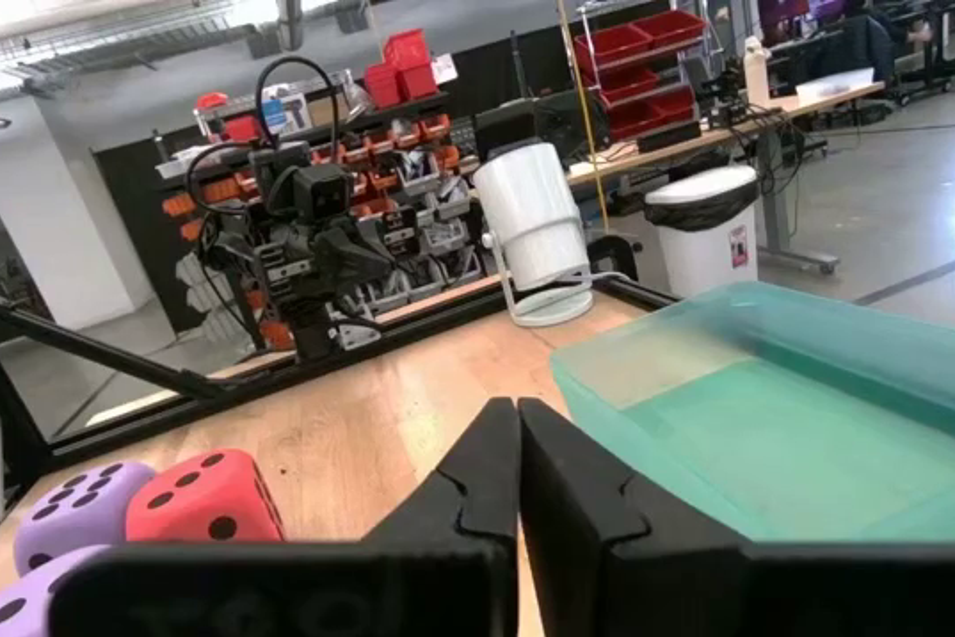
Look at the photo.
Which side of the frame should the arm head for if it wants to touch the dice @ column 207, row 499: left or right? left
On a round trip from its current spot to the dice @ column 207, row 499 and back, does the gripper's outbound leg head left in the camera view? yes
